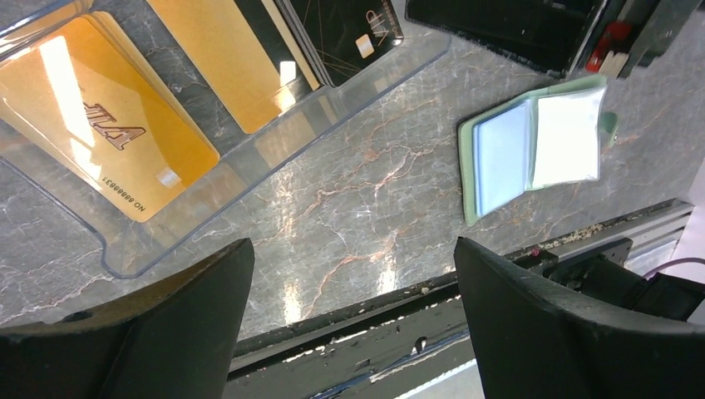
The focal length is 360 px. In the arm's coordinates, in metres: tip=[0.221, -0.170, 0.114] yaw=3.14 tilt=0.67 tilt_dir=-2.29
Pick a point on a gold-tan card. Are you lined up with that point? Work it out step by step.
Gold-tan card: pixel (84, 104)
Where the gripper would land if lowered straight down: (278, 173)
Gap right in the image ~ -0.091 m
Gap up in the image ~ 0.054 m
Image right, in the arm's axes = (cos(yaw), sin(yaw)) = (cos(3.14), sin(3.14)) = (-1.000, 0.002)
Image up, in the arm's axes = (-sin(yaw), cos(yaw)) = (-0.002, -1.000)
Move = gap right * image right + gap up * image up = -0.091 * (-1.000, 0.002) + 0.054 * (-0.002, -1.000) = (0.091, -0.054) m
New position = tip + move = (0.221, -0.170) + (0.091, -0.054) = (0.312, -0.224) m
Length of the move = sqrt(0.091**2 + (-0.054)**2) = 0.106 m
Lined up (within 0.02 m)? 0.106 >= 0.02, so no
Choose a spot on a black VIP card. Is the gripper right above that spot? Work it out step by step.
Black VIP card: pixel (351, 27)
Where the gripper would land if lowered straight down: (278, 173)
Gap right in the image ~ 0.040 m
Gap up in the image ~ 0.087 m
Image right, in the arm's axes = (cos(yaw), sin(yaw)) = (cos(3.14), sin(3.14)) = (-1.000, 0.002)
Image up, in the arm's axes = (-sin(yaw), cos(yaw)) = (-0.002, -1.000)
Move = gap right * image right + gap up * image up = 0.040 * (-1.000, 0.002) + 0.087 * (-0.002, -1.000) = (-0.040, -0.087) m
New position = tip + move = (0.221, -0.170) + (-0.040, -0.087) = (0.181, -0.257) m
Length of the move = sqrt((-0.040)**2 + (-0.087)**2) = 0.096 m
Lined up (within 0.02 m)? 0.096 >= 0.02, so no
